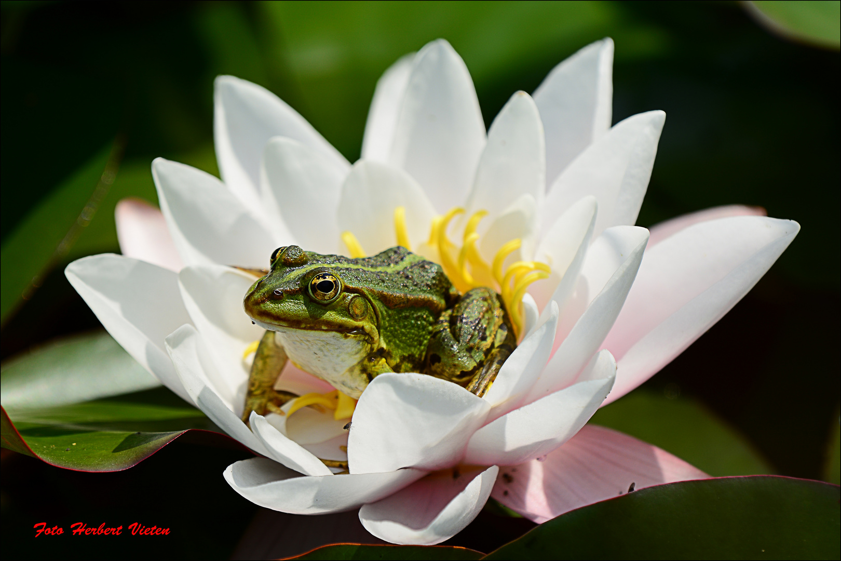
Confirm or deny: the frog seen at (371, 324) is wider than 0.04 m. Return a boolean.
=> False
Compute the depth of the frog seen at (371, 324) in camera coordinates. Reply in plain English.
=> From the lens, the frog seen at (371, 324) is about 0.149 m away.
